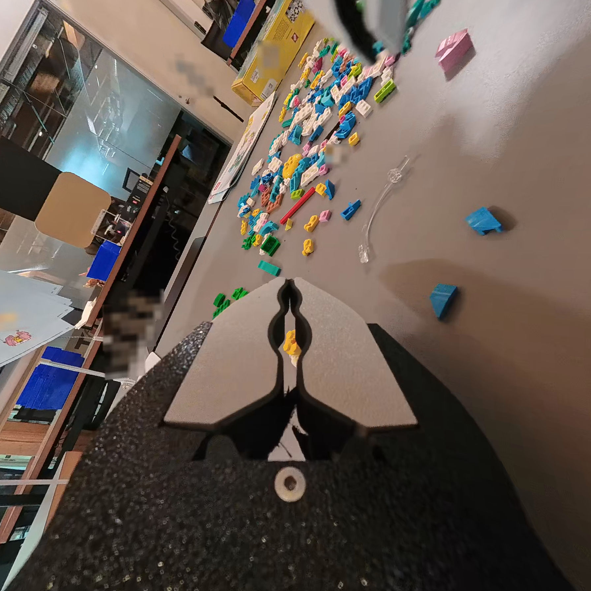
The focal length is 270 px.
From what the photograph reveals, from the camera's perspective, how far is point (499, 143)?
12.6 centimetres

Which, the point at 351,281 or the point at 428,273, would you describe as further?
the point at 351,281

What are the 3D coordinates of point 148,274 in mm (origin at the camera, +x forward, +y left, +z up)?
(1630, 926, 129)

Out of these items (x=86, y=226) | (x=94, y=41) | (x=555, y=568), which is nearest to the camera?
(x=555, y=568)

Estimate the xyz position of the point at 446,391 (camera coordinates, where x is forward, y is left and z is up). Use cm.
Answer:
(7.3, -4.0, -2.6)

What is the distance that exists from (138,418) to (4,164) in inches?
68.37

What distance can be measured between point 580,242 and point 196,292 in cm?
41.4

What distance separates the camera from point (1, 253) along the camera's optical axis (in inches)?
110.61

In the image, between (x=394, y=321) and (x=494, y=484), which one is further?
(x=394, y=321)

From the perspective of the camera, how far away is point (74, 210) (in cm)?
135.1

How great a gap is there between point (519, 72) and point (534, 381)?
0.15m

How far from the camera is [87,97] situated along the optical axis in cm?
303.6

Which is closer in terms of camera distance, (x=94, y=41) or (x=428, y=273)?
(x=428, y=273)

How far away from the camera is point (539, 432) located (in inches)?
3.15

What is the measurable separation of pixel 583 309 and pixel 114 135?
14.302 ft

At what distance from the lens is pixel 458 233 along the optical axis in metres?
0.12

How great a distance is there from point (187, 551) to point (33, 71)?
458.4cm

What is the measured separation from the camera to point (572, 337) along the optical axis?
0.08m

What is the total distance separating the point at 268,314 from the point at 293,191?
8.16 inches

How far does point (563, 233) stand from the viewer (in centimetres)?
9.5

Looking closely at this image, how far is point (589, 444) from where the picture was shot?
7.2 centimetres

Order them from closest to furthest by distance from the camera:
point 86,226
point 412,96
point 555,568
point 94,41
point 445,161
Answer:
point 555,568 < point 445,161 < point 412,96 < point 86,226 < point 94,41

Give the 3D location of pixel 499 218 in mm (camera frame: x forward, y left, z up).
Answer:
(113, -83, 31)
